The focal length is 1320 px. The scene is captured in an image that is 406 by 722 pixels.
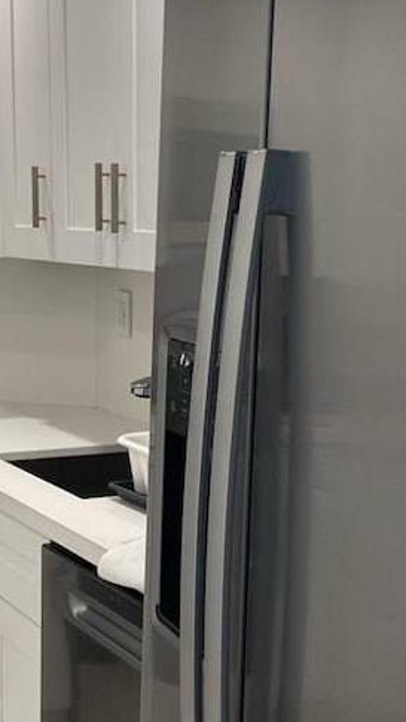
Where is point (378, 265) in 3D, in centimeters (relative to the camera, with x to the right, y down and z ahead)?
(14, -8, 110)

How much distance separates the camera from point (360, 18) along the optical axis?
3.69 ft

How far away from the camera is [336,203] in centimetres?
115

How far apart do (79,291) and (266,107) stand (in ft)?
8.01

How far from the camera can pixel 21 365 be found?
3.75 metres

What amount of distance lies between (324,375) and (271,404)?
83 mm

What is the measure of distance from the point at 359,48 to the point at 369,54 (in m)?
0.02

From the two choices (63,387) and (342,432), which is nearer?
(342,432)

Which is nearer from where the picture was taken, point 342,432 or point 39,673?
point 342,432

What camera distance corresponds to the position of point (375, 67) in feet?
3.63

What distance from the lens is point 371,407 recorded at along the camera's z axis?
1.11 metres

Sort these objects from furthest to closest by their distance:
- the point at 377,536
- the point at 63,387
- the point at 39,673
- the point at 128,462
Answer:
the point at 63,387
the point at 128,462
the point at 39,673
the point at 377,536

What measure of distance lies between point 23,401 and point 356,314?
2705 millimetres

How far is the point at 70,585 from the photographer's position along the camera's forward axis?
2214mm

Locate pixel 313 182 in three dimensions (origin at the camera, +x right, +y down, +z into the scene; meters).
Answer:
(0.10, -0.16, 1.18)

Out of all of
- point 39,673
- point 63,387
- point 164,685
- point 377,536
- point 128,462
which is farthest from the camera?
point 63,387

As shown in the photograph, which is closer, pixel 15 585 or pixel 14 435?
pixel 15 585

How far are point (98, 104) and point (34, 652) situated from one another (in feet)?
3.80

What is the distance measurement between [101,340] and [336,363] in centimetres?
251

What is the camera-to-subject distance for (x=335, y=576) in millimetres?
1162

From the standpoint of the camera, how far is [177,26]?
4.77ft

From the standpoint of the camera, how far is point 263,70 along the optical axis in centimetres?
127

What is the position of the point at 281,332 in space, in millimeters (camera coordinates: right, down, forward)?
(71, -25, 1212)
